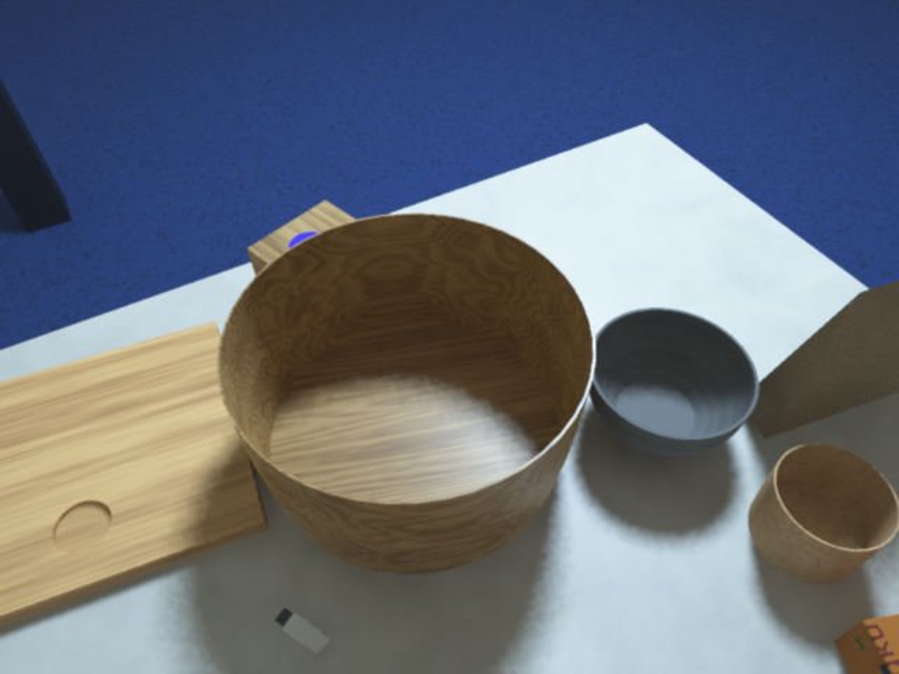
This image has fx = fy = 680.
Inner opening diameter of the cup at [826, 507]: 2.5 inches
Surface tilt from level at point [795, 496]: 0 degrees
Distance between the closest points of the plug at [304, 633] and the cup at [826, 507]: 10.0 inches
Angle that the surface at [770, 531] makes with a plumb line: 1 degree
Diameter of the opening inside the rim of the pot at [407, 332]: 8.1 inches
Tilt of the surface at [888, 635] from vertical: 90 degrees
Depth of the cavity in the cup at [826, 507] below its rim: 1.6 inches
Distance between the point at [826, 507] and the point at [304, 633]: 12.4 inches
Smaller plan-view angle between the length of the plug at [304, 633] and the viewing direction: 57 degrees
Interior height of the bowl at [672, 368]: 1.9 inches
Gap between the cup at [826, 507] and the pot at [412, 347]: 4.4 inches
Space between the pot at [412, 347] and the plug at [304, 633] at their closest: 1.5 inches
